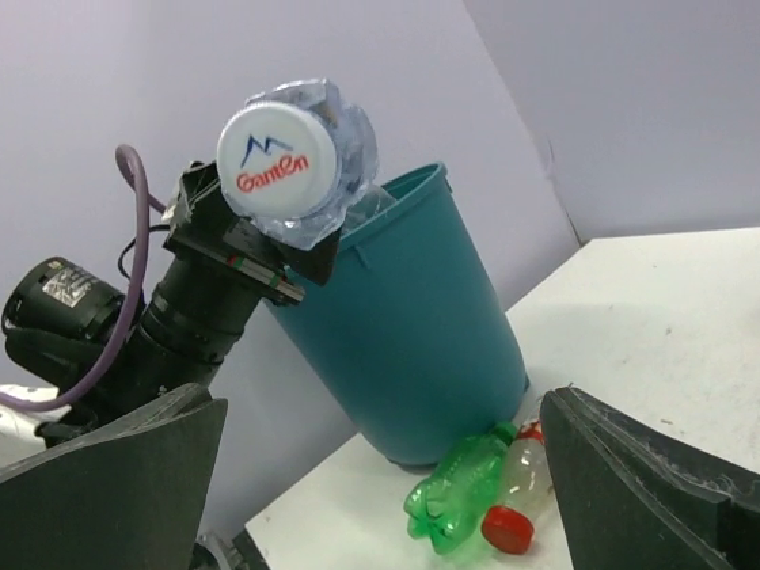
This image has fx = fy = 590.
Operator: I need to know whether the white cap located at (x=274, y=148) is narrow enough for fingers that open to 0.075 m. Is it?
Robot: Yes
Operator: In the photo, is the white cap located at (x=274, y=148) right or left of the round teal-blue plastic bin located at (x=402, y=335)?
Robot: Left
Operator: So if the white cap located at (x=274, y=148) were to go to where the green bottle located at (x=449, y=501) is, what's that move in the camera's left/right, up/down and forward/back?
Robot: 0.080 m to the right, 0.195 m down and 0.324 m forward
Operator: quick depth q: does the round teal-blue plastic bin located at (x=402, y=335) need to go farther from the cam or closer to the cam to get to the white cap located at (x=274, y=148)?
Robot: Closer
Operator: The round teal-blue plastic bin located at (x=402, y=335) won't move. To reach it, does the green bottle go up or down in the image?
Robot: Up
